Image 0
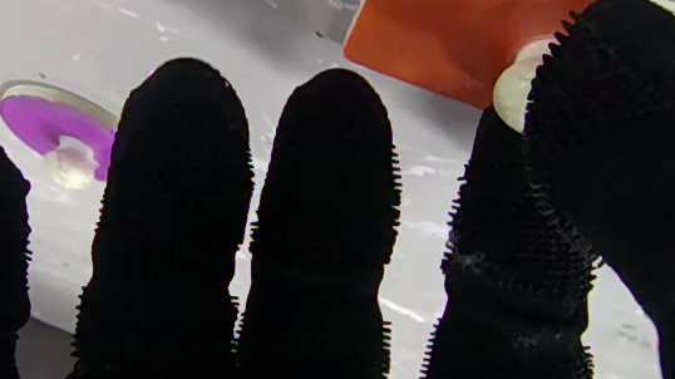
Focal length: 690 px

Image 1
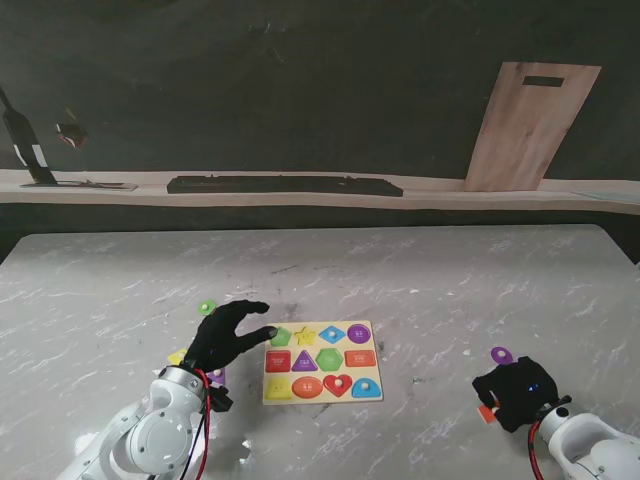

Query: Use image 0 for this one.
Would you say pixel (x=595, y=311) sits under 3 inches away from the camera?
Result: No
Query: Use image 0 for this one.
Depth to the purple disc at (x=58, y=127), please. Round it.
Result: 7 inches
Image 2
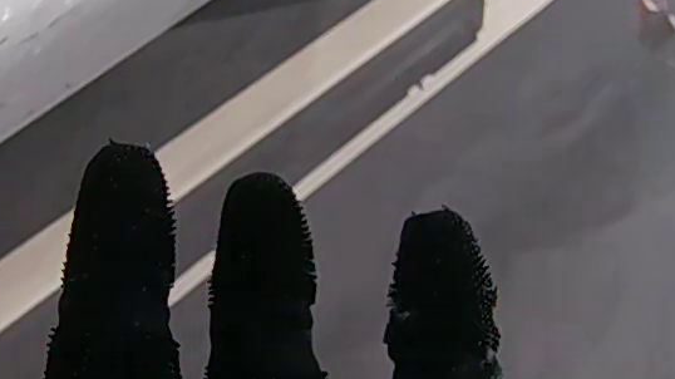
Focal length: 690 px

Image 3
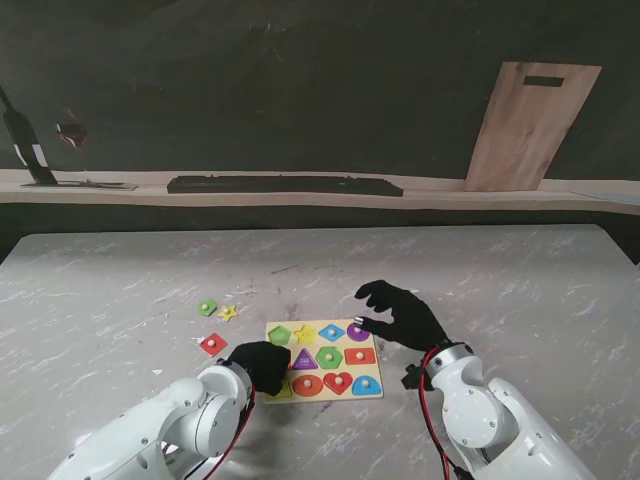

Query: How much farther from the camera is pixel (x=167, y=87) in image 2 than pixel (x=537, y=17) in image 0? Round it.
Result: 17 inches
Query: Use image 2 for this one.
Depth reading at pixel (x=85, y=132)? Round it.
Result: 19 inches
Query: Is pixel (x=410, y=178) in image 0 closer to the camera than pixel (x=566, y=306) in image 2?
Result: Yes
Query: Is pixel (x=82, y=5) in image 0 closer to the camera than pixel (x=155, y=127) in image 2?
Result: Yes
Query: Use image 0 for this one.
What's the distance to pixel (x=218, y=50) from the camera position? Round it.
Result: 5 inches
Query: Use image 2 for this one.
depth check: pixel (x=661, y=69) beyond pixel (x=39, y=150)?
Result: Yes
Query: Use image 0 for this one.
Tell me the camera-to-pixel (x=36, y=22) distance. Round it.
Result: 5 inches
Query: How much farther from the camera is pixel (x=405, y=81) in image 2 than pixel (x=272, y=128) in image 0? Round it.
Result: 19 inches
